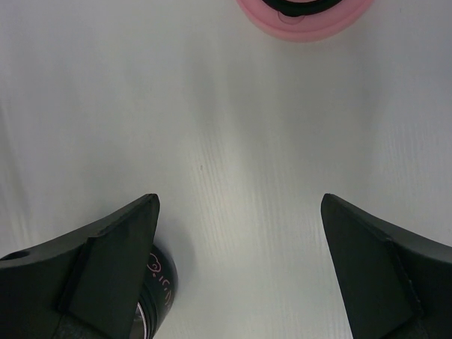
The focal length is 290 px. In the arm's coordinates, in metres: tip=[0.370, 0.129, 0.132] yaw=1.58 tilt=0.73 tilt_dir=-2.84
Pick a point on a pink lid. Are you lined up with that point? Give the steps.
Pink lid: at (307, 21)
Spot straight below the gripper: (273, 160)
Error right in the picture ≈ 0.027 m
Error up in the picture ≈ 0.111 m
Picture right, in the arm's axes = (cos(yaw), sin(yaw)) = (cos(1.58), sin(1.58)) = (-0.009, 1.000)
Picture up, in the arm's axes = (-sin(yaw), cos(yaw)) = (-1.000, -0.009)
Move = error right × picture right + error up × picture up = 0.027 × (-0.009, 1.000) + 0.111 × (-1.000, -0.009) = (-0.111, 0.026) m
Target = tip + move = (0.370, 0.129) + (-0.111, 0.026) = (0.259, 0.155) m
Length of the move = √((-0.111)² + 0.026²) = 0.114 m
Lined up (within 0.02 m)? 0.114 ≥ 0.02, so no
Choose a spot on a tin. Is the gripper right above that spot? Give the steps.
Tin: at (155, 285)
Spot straight below the gripper: (273, 160)
Error right in the picture ≈ -0.107 m
Error up in the picture ≈ -0.120 m
Picture right, in the arm's axes = (cos(yaw), sin(yaw)) = (cos(1.58), sin(1.58)) = (-0.009, 1.000)
Picture up, in the arm's axes = (-sin(yaw), cos(yaw)) = (-1.000, -0.009)
Move = error right × picture right + error up × picture up = -0.107 × (-0.009, 1.000) + (-0.120) × (-1.000, -0.009) = (0.121, -0.106) m
Target = tip + move = (0.370, 0.129) + (0.121, -0.106) = (0.491, 0.023) m
Length of the move = √(0.121² + (-0.106)²) = 0.161 m
Lined up (within 0.02 m)? 0.161 ≥ 0.02, so no
